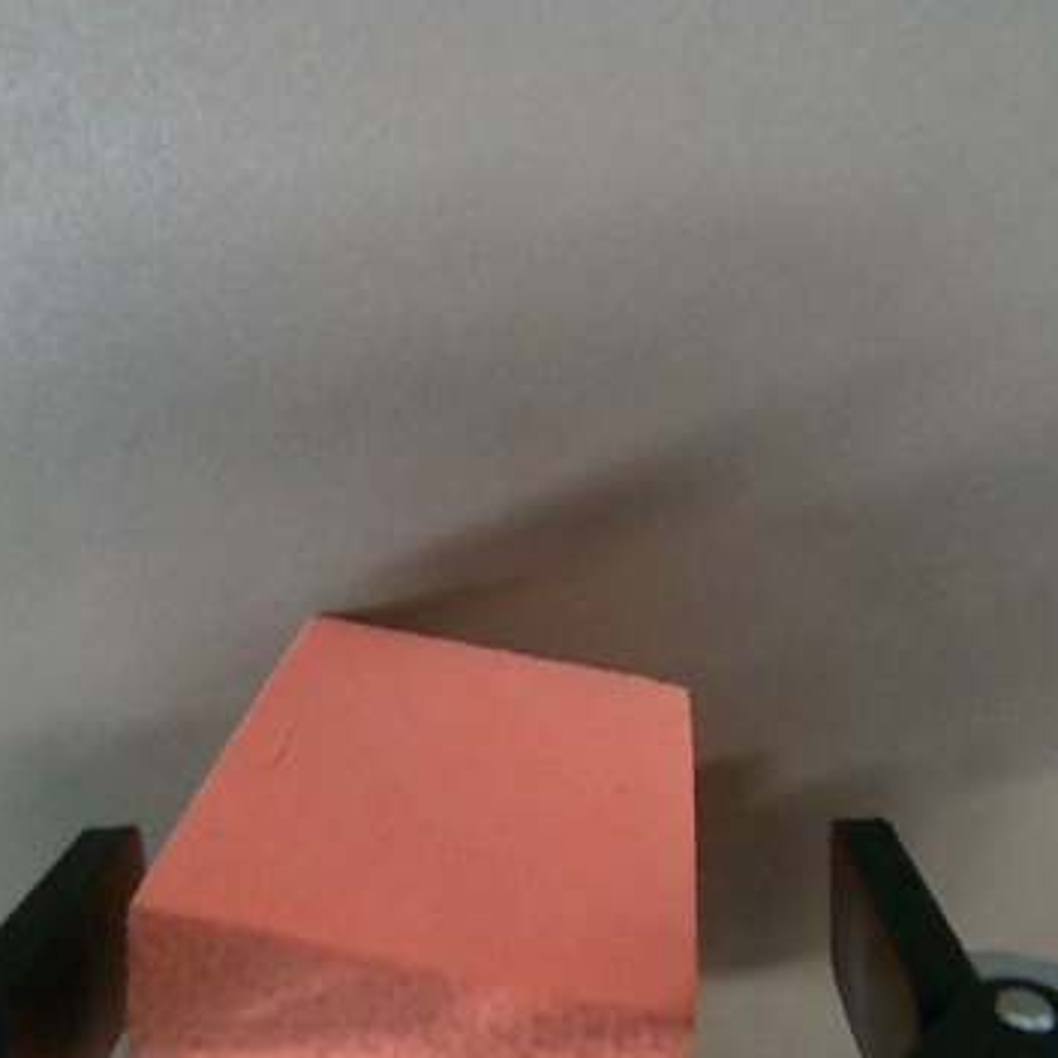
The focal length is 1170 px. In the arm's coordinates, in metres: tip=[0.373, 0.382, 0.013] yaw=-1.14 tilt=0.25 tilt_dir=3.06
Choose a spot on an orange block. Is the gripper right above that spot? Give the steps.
Orange block: pixel (413, 918)
Going straight down, the gripper lands at: (511, 765)
Error right in the image: about -0.001 m
Error up in the image: about 0.022 m, after correcting for the viewing angle (in raw pixels, the point is below the landing spot)
Image right, in the arm's axes = (cos(yaw), sin(yaw)) = (cos(-1.14), sin(-1.14)) = (0.418, -0.909)
Image up, in the arm's axes = (-sin(yaw), cos(yaw)) = (0.909, 0.418)
Move = error right * image right + error up * image up = -0.001 * (0.418, -0.909) + 0.022 * (0.909, 0.418) = (0.020, 0.010) m
New position = tip + move = (0.373, 0.382) + (0.020, 0.010) = (0.393, 0.392) m
Length of the move = sqrt(0.020^2 + 0.010^2) = 0.022 m
Lined up (within 0.02 m)? 0.022 >= 0.02, so no
